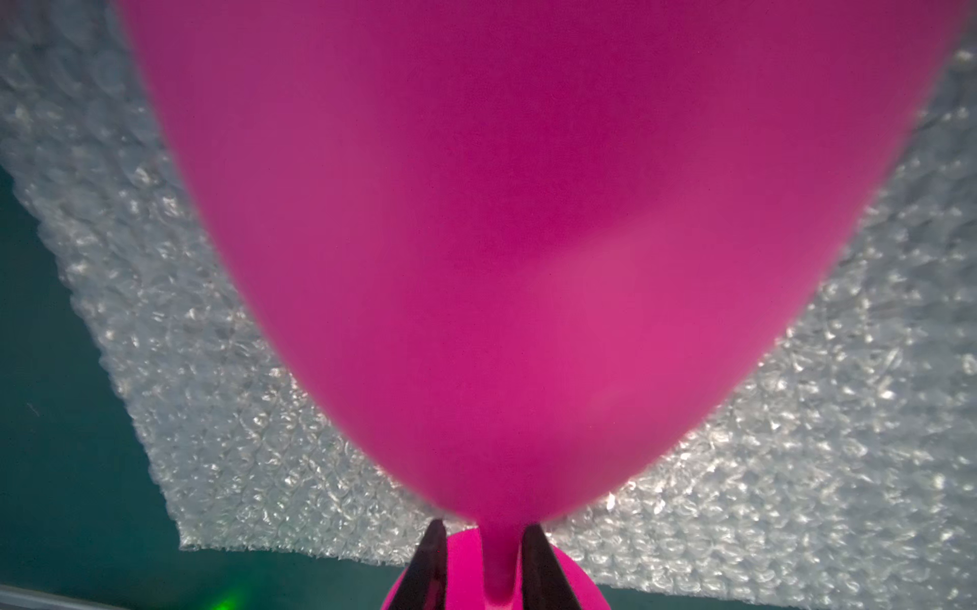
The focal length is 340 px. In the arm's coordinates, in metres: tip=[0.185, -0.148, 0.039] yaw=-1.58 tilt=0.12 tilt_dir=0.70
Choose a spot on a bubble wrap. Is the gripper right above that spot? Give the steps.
Bubble wrap: at (809, 502)
Where the gripper would land: (491, 437)
Gap right in the image: about 0.108 m
Gap up in the image: about -0.017 m
Image right, in the arm's axes = (cos(yaw), sin(yaw)) = (cos(-1.58), sin(-1.58)) = (-0.009, -1.000)
Image up, in the arm's axes = (-sin(yaw), cos(yaw)) = (1.000, -0.009)
Move = gap right * image right + gap up * image up = 0.108 * (-0.009, -1.000) + (-0.017) * (1.000, -0.009) = (-0.018, -0.108) m
New position = tip + move = (0.185, -0.148) + (-0.018, -0.108) = (0.167, -0.256) m
Distance to move = sqrt((-0.018)^2 + (-0.108)^2) = 0.109 m
Lined up (within 0.02 m)? 0.109 >= 0.02, so no
